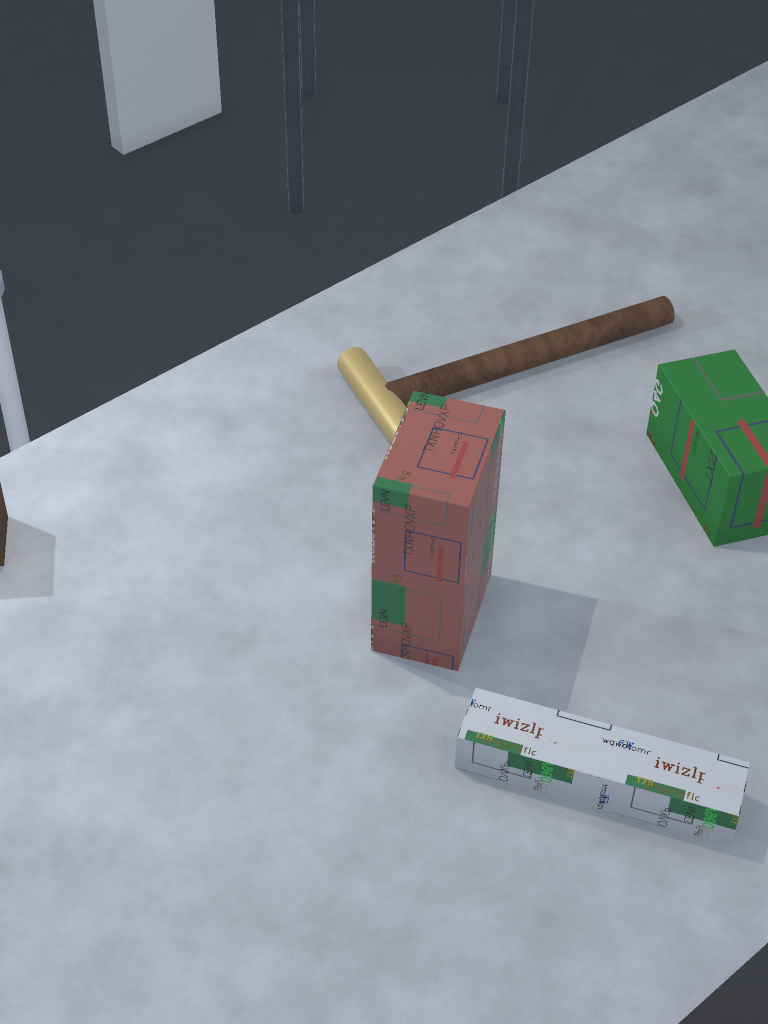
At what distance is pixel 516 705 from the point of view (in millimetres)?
1065

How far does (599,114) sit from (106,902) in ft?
7.991

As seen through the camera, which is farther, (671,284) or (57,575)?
(671,284)

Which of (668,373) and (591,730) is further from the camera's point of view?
(668,373)

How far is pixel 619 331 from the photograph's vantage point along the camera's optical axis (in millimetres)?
1362

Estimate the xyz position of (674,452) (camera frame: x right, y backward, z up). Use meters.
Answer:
(0.224, -1.250, 0.046)

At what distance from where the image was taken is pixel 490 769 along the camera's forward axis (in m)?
1.061

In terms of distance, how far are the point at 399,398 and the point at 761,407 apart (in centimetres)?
28.3

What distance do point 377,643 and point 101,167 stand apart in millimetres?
2063

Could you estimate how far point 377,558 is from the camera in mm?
1070

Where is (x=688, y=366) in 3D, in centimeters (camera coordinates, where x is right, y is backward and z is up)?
(23.4, -124.3, 11.2)

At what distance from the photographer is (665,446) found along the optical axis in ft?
4.151

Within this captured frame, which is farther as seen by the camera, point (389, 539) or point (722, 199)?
point (722, 199)

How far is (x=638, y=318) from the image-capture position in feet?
4.483

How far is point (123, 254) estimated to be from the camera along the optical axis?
281.0 centimetres

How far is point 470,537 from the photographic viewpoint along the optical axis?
1042 millimetres

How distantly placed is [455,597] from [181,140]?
2166mm

